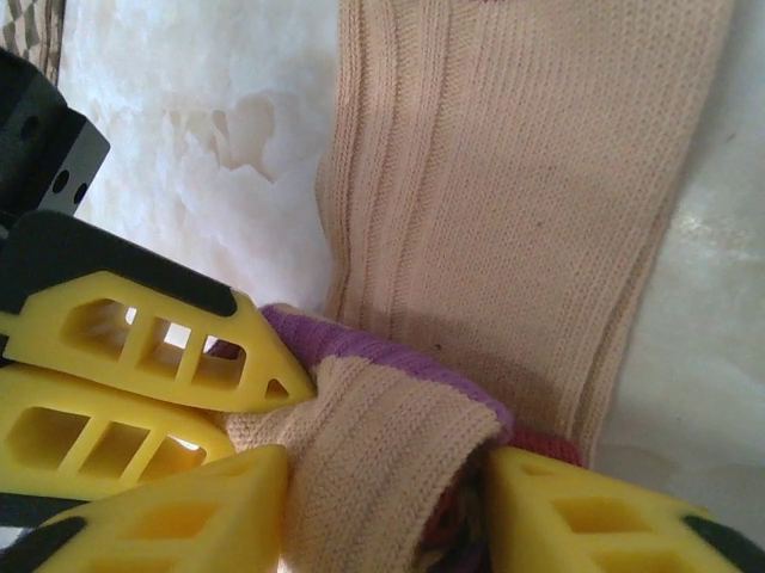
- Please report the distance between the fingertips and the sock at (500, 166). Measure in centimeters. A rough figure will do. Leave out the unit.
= 7
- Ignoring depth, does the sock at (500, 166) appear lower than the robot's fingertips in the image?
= no
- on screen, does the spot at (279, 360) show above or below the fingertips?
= above
